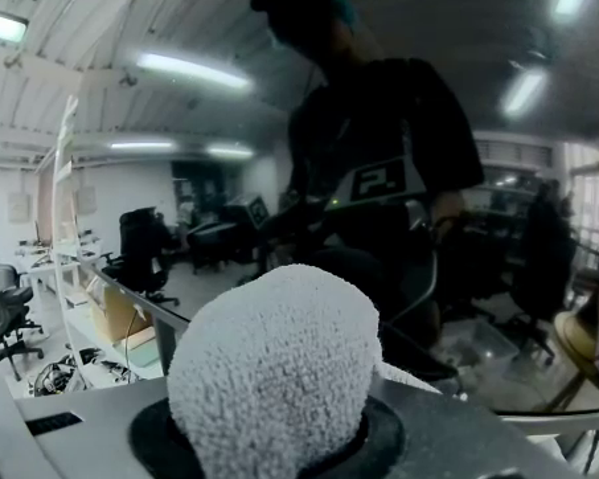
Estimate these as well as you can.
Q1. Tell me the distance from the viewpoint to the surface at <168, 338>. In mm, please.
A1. That's 414mm.

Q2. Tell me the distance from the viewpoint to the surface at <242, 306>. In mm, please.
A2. That's 64mm.

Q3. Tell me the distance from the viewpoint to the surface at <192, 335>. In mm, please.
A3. That's 59mm.

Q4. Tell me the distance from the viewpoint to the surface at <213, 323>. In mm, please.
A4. That's 60mm.

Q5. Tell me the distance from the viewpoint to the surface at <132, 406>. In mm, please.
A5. That's 40mm.

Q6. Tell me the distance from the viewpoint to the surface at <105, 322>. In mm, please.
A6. That's 583mm.

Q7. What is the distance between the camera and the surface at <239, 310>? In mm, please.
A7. Approximately 63mm.

